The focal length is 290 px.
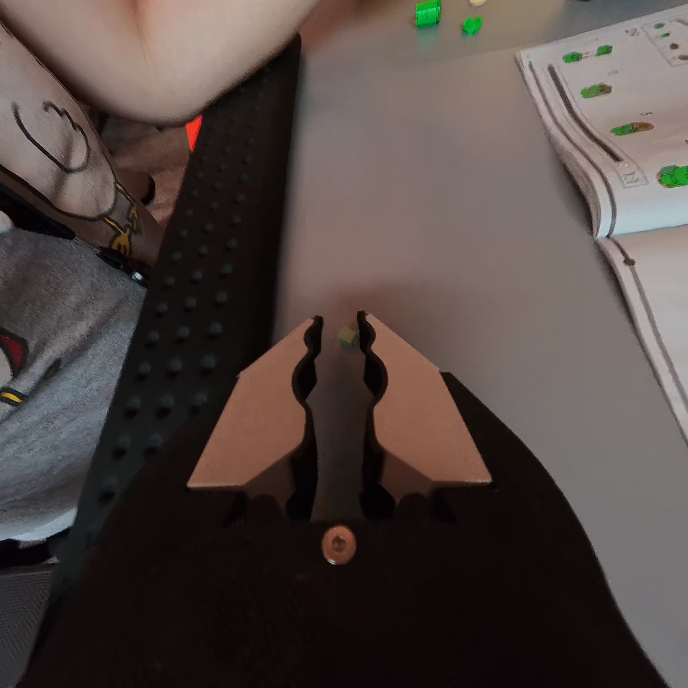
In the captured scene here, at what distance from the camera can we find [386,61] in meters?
0.277

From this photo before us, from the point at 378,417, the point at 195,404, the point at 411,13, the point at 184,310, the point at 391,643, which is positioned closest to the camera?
the point at 391,643

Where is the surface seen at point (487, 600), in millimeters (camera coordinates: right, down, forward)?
(22, 39, 44)

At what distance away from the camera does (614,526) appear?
0.376 feet

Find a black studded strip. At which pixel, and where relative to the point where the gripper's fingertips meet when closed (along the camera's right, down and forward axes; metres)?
(208, 238), offset (-0.096, -0.063, 0.055)

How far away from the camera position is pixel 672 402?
0.125m

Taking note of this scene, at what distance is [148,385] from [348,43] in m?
0.389

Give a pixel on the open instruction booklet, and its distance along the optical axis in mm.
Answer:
(632, 156), 162 mm

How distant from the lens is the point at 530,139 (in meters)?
0.200

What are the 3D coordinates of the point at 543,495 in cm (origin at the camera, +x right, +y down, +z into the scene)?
(4.2, 3.2, 6.1)

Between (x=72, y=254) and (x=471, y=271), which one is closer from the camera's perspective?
(x=471, y=271)

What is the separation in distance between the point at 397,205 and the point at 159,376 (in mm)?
192

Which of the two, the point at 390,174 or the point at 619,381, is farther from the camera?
the point at 390,174

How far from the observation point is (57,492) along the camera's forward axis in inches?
9.34

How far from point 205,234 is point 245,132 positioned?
0.111 m

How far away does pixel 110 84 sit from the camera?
259mm

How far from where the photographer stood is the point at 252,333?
0.567ft

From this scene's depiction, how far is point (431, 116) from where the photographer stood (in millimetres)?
233

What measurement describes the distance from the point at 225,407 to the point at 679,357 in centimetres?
19.1
